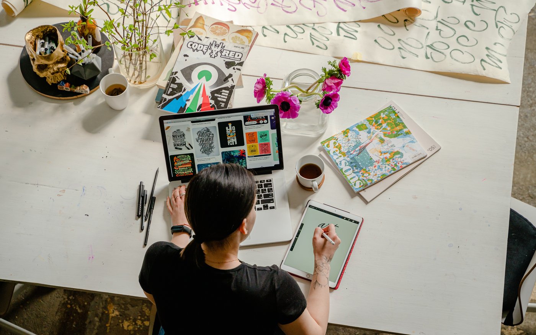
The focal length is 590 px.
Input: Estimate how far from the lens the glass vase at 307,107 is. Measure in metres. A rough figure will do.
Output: 1.8 m.
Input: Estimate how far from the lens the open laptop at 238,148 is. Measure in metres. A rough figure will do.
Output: 1.8 m.
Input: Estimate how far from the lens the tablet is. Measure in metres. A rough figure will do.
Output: 1.7 m.
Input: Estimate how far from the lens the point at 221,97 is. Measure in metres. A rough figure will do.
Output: 1.9 m.
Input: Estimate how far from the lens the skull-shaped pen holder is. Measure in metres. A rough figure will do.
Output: 1.8 m.
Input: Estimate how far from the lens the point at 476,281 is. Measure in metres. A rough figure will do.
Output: 1.7 m.
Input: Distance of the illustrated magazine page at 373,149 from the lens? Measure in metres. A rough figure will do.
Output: 1.8 m.
